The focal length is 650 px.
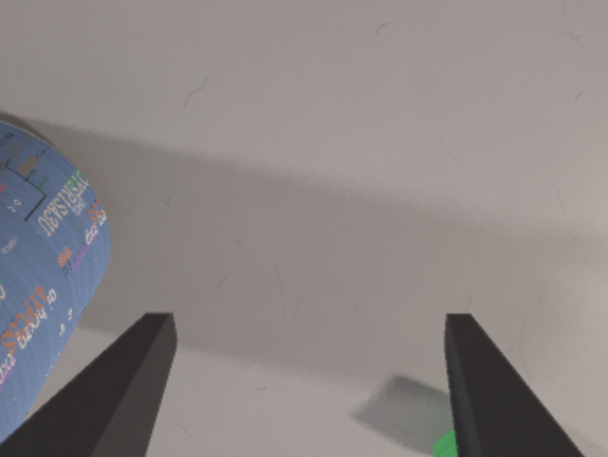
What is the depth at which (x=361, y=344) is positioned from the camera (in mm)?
234

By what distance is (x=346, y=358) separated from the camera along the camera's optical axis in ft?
0.779

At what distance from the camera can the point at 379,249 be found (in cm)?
21.2

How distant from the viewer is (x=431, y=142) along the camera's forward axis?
0.191 m

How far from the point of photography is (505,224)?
0.672 ft

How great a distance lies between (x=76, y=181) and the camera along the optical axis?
0.194 m

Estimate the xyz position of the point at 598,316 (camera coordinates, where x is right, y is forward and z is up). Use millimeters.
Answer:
(105, 222, -31)

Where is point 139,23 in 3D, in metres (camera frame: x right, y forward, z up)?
(-0.044, 0.178, 0.056)

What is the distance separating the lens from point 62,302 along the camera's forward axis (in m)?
0.175

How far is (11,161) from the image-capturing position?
179mm

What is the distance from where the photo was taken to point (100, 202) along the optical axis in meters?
0.203
